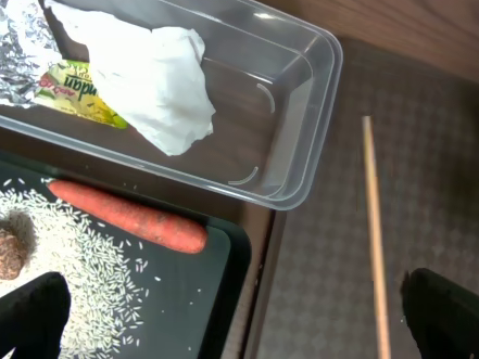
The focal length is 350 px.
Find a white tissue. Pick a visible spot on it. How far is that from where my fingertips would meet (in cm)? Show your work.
Where the fingertips would meet: at (233, 289), depth ≈ 9.5 cm
White tissue: at (153, 72), depth ≈ 29.0 cm
Ahead = object depth - fingertip depth = 29.0 - 9.5 = 19.5 cm
Right of the fingertips ≈ -6.8 cm
Down from the fingertips ≈ -11.0 cm
Straight-line distance = √(ahead² + right² + down²) = √(19.5² + (-6.8)² + (-11.0)²) = 23.4 cm
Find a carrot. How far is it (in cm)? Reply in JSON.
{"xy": [131, 213], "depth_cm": 28.3}
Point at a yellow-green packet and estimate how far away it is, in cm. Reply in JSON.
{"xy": [83, 82], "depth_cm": 29.9}
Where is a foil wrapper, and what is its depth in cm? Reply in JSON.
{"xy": [1, 28], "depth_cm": 27.9}
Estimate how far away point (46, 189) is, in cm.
29.3
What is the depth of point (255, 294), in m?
0.32
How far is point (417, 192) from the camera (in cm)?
35.5
